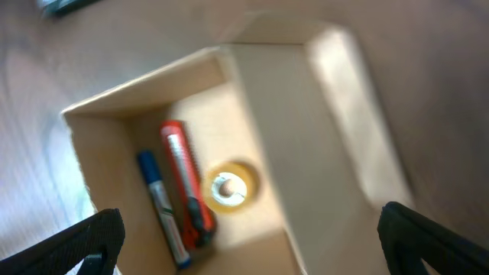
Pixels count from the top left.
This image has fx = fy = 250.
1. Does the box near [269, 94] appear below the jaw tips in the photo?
no
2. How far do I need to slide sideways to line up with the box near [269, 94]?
0.02 m to the right
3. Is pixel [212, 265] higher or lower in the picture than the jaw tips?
lower
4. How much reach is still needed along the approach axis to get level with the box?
about 0.15 m
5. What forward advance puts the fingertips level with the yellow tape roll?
about 0.16 m
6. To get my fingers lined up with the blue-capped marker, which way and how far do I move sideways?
0.11 m to the left
